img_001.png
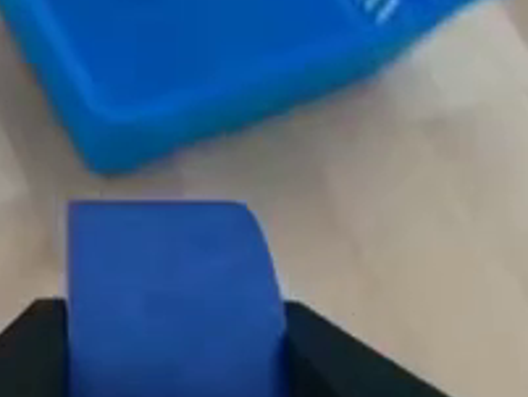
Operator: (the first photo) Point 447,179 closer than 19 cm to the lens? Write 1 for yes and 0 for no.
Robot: 0
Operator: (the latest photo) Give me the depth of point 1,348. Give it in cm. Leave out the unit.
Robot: 8.7
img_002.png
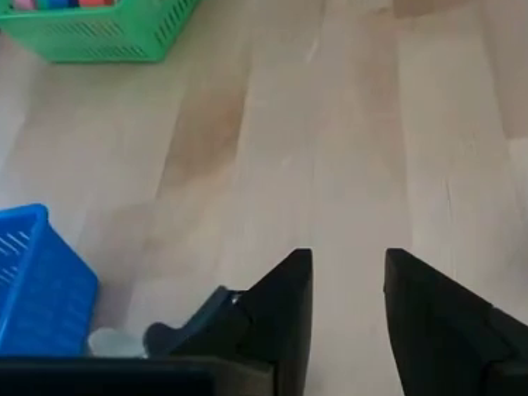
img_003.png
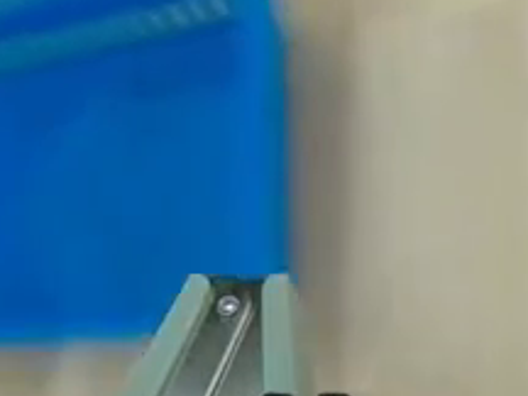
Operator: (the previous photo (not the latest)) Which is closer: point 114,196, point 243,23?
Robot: point 114,196
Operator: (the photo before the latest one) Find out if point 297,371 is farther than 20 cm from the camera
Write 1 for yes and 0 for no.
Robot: 0
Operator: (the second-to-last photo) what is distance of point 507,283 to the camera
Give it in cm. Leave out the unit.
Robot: 17.0
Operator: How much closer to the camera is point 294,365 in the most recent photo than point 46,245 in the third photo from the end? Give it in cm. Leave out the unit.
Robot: 13.9
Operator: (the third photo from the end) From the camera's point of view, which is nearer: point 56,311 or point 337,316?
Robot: point 56,311
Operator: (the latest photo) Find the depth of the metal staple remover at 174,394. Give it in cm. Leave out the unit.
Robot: 11.8
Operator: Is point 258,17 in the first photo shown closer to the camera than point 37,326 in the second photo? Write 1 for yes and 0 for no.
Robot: 0
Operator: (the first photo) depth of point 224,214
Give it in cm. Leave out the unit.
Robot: 11.1
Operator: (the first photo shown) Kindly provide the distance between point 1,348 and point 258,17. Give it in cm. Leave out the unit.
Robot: 25.1
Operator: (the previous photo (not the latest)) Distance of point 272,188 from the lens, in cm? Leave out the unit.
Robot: 23.8
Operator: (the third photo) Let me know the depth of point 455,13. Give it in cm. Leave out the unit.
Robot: 23.0
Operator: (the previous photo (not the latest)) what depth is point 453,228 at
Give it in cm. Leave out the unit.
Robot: 18.9
